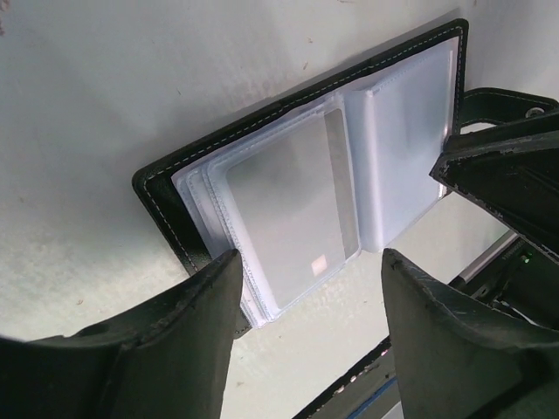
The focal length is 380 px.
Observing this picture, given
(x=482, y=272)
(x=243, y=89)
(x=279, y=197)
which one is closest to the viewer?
(x=243, y=89)

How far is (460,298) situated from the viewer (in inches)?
3.51

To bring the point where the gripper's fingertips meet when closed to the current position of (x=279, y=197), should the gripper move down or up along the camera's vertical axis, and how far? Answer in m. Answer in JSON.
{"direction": "up", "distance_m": 0.023}

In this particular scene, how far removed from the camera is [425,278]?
0.105 meters

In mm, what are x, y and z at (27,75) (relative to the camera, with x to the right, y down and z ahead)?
(-63, -34, 101)

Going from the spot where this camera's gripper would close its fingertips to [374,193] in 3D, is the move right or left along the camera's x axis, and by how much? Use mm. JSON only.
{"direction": "right", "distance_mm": 33}

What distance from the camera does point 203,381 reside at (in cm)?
9.7

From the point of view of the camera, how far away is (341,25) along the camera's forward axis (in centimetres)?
13.7

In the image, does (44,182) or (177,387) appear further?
(44,182)

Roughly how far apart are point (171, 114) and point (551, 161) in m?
0.147

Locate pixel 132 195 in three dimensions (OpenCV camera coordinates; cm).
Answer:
(-4.9, -0.5, 13.0)

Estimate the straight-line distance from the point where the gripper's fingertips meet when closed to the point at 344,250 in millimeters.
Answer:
50

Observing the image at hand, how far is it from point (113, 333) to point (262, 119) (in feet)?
0.296

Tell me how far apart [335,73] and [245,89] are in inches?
1.53

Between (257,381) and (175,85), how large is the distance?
0.181 metres

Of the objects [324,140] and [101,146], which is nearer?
[101,146]

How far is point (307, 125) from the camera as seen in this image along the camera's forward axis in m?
0.146

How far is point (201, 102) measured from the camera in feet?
0.414

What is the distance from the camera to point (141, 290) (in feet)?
0.499

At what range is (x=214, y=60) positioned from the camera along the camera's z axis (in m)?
0.121

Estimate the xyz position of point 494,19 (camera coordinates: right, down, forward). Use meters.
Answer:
(0.108, -0.095, 0.177)

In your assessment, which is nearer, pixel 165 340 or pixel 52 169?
pixel 165 340

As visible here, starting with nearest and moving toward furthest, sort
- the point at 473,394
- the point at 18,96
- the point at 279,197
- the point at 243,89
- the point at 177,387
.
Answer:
the point at 473,394 → the point at 177,387 → the point at 18,96 → the point at 243,89 → the point at 279,197

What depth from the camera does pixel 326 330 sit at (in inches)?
9.52

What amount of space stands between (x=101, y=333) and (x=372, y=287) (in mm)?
200

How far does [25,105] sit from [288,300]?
12.9 cm

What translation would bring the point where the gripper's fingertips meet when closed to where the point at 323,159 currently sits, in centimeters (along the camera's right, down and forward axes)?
(0.6, -4.0, 0.9)
